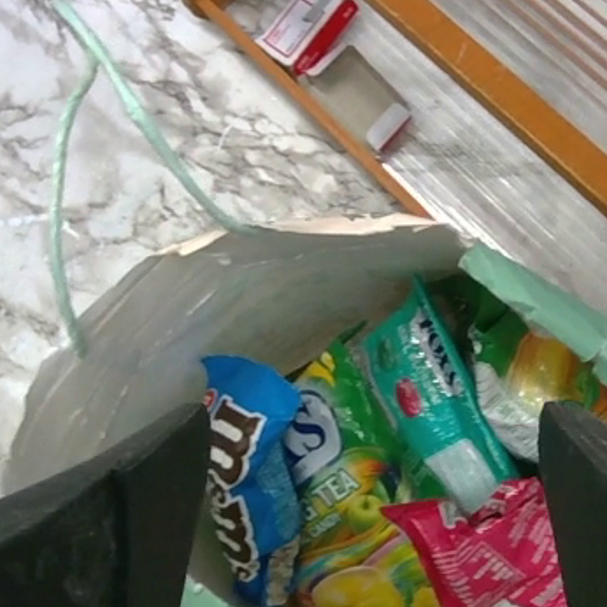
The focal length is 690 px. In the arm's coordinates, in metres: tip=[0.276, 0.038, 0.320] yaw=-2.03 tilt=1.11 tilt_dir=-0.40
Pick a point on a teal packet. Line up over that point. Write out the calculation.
Teal packet: at (416, 369)
Spot straight below the gripper: (427, 452)
Error right in the picture ≈ -0.004 m
Error up in the picture ≈ 0.037 m
Picture right, in the arm's axes = (cos(yaw), sin(yaw)) = (cos(-2.03), sin(-2.03)) = (-0.443, -0.896)
Picture up, in the arm's axes = (-sin(yaw), cos(yaw)) = (0.896, -0.443)
Move = error right × picture right + error up × picture up = -0.004 × (-0.443, -0.896) + 0.037 × (0.896, -0.443) = (0.035, -0.013) m
Target = tip + move = (0.276, 0.038) + (0.035, -0.013) = (0.311, 0.025) m
Distance to move = √(0.035² + (-0.013)²) = 0.037 m
Lined up before the move (within 0.02 m)? 0.037 ≥ 0.02, so no
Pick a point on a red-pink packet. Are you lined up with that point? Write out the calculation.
Red-pink packet: at (492, 564)
Spot straight below the gripper: (427, 452)
Error right in the picture ≈ 0.026 m
Error up in the picture ≈ -0.043 m
Picture right, in the arm's axes = (cos(yaw), sin(yaw)) = (cos(-2.03), sin(-2.03)) = (-0.443, -0.896)
Picture up, in the arm's axes = (-sin(yaw), cos(yaw)) = (0.896, -0.443)
Move = error right × picture right + error up × picture up = 0.026 × (-0.443, -0.896) + (-0.043) × (0.896, -0.443) = (-0.050, -0.004) m
Target = tip + move = (0.276, 0.038) + (-0.050, -0.004) = (0.226, 0.034) m
Distance to move = √((-0.050)² + (-0.004)²) = 0.050 m
Lined up (within 0.02 m)? 0.050 ≥ 0.02, so no
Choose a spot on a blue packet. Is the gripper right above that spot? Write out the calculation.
Blue packet: at (253, 404)
Spot straight below the gripper: (427, 452)
Error right in the picture ≈ -0.068 m
Error up in the picture ≈ 0.018 m
Picture right, in the arm's axes = (cos(yaw), sin(yaw)) = (cos(-2.03), sin(-2.03)) = (-0.443, -0.896)
Picture up, in the arm's axes = (-sin(yaw), cos(yaw)) = (0.896, -0.443)
Move = error right × picture right + error up × picture up = -0.068 × (-0.443, -0.896) + 0.018 × (0.896, -0.443) = (0.046, 0.053) m
Target = tip + move = (0.276, 0.038) + (0.046, 0.053) = (0.322, 0.091) m
Distance to move = √(0.046² + 0.053²) = 0.070 m
Lined up (within 0.02 m)? 0.070 ≥ 0.02, so no
